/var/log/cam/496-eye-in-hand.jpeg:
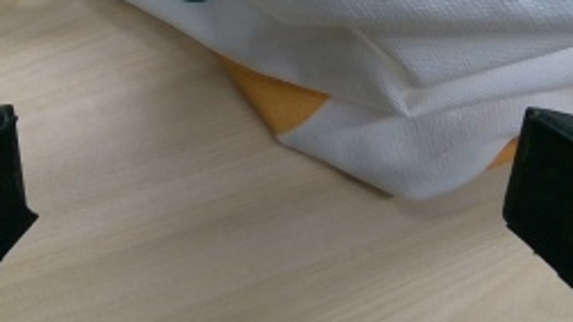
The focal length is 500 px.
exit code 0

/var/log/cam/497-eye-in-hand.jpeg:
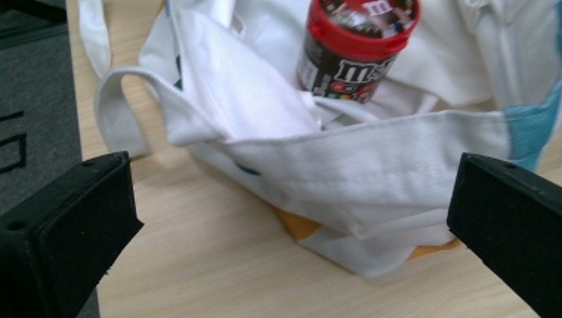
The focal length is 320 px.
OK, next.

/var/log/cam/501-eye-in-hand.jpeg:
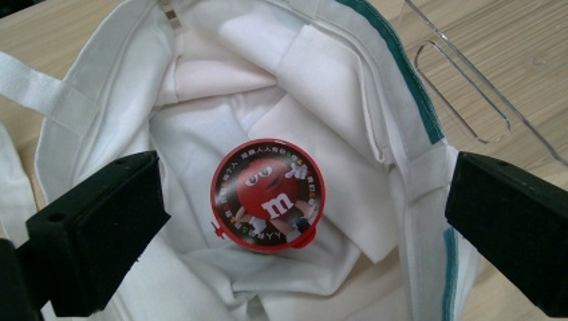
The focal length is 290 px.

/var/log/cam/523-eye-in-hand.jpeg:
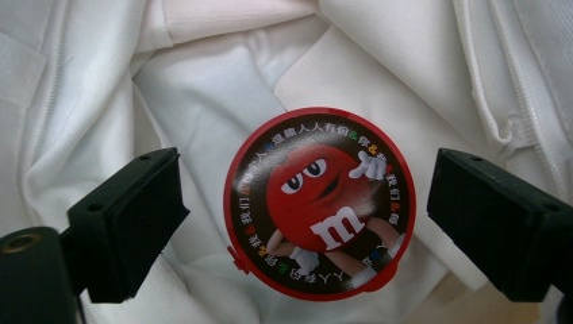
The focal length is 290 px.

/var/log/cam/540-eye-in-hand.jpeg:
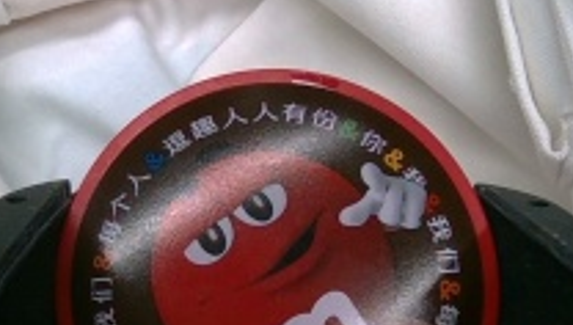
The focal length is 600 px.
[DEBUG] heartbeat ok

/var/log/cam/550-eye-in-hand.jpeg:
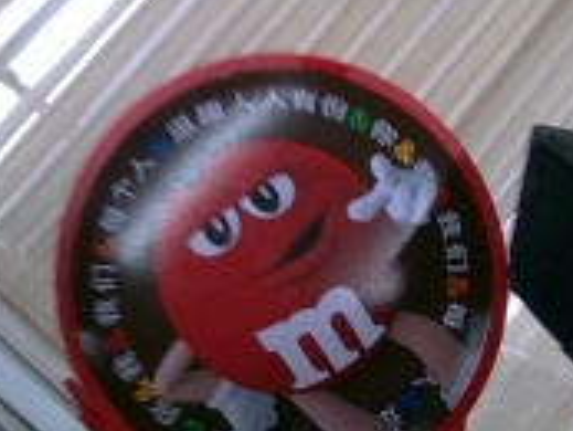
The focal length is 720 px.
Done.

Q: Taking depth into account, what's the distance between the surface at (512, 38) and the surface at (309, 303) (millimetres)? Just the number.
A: 134
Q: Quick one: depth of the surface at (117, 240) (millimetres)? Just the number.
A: 87
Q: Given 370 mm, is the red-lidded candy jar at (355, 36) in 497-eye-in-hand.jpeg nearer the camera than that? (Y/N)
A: Y.
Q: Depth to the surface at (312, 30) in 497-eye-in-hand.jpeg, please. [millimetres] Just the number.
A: 195
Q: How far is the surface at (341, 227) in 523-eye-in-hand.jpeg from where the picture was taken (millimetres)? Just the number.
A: 94
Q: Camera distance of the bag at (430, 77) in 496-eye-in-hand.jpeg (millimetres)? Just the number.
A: 125
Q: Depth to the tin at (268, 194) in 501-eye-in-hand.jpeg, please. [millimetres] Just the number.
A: 159
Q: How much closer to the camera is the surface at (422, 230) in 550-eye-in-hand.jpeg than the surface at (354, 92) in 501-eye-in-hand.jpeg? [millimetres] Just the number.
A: 136
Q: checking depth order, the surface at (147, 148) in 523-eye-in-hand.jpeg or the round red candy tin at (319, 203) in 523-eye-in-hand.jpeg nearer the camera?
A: round red candy tin at (319, 203) in 523-eye-in-hand.jpeg
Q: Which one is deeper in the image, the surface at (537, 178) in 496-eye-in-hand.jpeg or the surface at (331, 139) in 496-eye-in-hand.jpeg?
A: surface at (331, 139) in 496-eye-in-hand.jpeg
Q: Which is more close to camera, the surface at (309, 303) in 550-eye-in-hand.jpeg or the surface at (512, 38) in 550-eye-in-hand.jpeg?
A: surface at (309, 303) in 550-eye-in-hand.jpeg
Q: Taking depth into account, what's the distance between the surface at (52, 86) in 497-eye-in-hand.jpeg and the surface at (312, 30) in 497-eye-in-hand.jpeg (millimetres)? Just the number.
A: 1150
